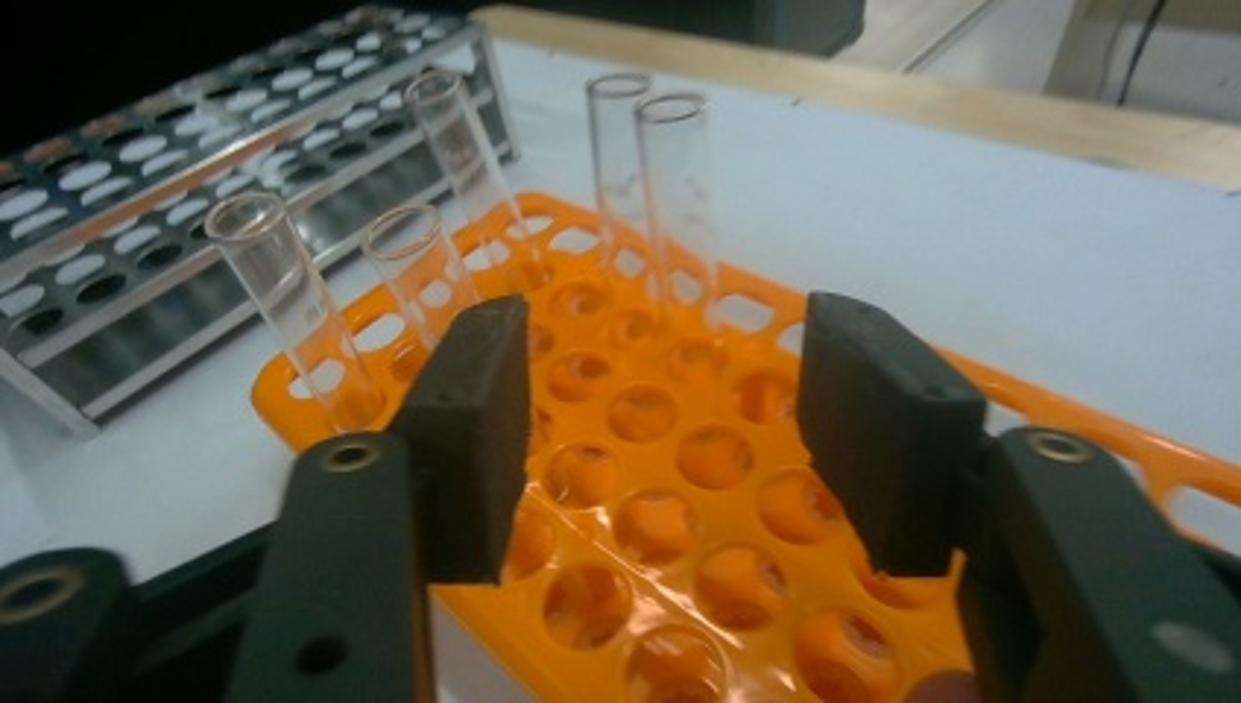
For the slowest grab of the tube located at x=253, y=229, should the gripper parked at the right or left edge of the picture be used?

right

If you push the metal rack located at x=121, y=294 toward the centre of the photo, on which side of it are you, right or left?

left

Splitting the image down the middle, would the left piece hold more or less of the metal rack located at x=121, y=294 than the right piece?

more

